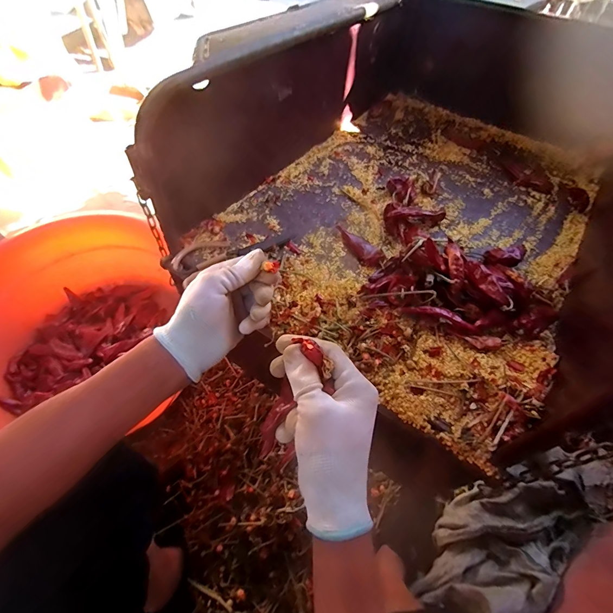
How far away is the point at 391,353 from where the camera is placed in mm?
427

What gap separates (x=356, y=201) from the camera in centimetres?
62.6

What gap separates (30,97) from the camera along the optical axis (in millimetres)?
1082

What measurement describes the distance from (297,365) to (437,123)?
0.805 metres

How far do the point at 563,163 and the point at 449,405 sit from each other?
2.191 feet

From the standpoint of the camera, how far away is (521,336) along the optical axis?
44.0 cm

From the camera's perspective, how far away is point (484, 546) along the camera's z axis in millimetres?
630

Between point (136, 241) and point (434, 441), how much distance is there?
882 millimetres

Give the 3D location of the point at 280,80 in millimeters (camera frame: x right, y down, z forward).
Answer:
(-41, -364, 546)

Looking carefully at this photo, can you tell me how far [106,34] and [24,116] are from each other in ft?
3.187

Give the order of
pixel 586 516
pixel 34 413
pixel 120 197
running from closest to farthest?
pixel 34 413, pixel 586 516, pixel 120 197

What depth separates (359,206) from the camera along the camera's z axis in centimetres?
61.7

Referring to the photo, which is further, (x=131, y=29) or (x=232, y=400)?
(x=131, y=29)

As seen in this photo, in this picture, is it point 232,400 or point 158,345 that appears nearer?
point 158,345

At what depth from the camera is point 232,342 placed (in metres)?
0.342

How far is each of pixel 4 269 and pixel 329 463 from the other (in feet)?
3.038

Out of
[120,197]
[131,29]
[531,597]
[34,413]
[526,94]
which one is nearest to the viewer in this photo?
[34,413]

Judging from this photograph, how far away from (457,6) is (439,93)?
0.556ft

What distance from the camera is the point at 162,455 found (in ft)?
2.514

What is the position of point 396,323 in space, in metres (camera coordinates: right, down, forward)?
(0.118, 0.022, 0.446)

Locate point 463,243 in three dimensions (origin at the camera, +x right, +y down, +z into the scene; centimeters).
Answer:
(26.2, -10.5, 56.8)

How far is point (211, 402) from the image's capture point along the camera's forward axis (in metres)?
0.782

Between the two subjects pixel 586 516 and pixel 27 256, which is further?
pixel 27 256
